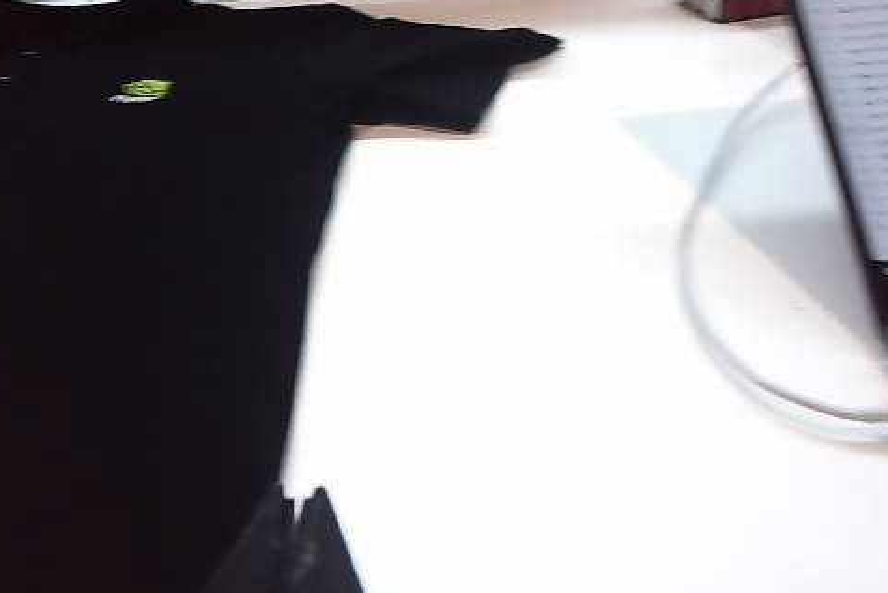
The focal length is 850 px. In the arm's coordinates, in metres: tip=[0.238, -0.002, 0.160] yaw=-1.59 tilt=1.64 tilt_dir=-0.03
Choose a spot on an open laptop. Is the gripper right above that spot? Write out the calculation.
Open laptop: at (873, 45)
Where the gripper would land: below the picture
Error right in the picture ≈ 0.188 m
Error up in the picture ≈ 0.247 m
Picture right, in the arm's axes = (cos(yaw), sin(yaw)) = (cos(-1.59), sin(-1.59)) = (-0.019, -1.000)
Picture up, in the arm's axes = (-sin(yaw), cos(yaw)) = (1.000, -0.019)
Move = error right * picture right + error up * picture up = 0.188 * (-0.019, -1.000) + 0.247 * (1.000, -0.019) = (0.243, -0.193) m
New position = tip + move = (0.238, -0.002) + (0.243, -0.193) = (0.481, -0.195) m
Length of the move = sqrt(0.243^2 + (-0.193)^2) = 0.310 m
Lined up (within 0.02 m)? 0.310 >= 0.02, so no
